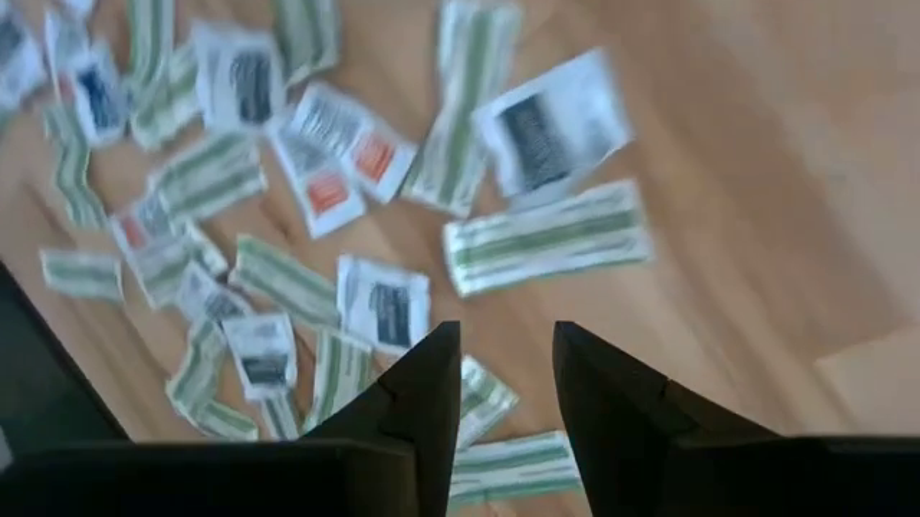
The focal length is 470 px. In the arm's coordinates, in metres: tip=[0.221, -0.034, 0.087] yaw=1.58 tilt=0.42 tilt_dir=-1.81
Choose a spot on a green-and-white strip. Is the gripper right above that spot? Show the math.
Green-and-white strip: at (580, 234)
Where the gripper would land: (589, 246)
Error right in the image ≈ -0.004 m
Error up in the image ≈ 0.005 m
Image right, in the arm's axes = (cos(yaw), sin(yaw)) = (cos(1.58), sin(1.58)) = (-0.009, 1.000)
Image up, in the arm's axes = (-sin(yaw), cos(yaw)) = (-1.000, -0.009)
Move = error right * image right + error up * image up = -0.004 * (-0.009, 1.000) + 0.005 * (-1.000, -0.009) = (-0.005, -0.004) m
Goal = tip + move = (0.221, -0.034) + (-0.005, -0.004) = (0.216, -0.038) m
Distance to move = sqrt((-0.005)^2 + (-0.004)^2) = 0.006 m
Lined up (within 0.02 m)? 0.006 < 0.02, so yes
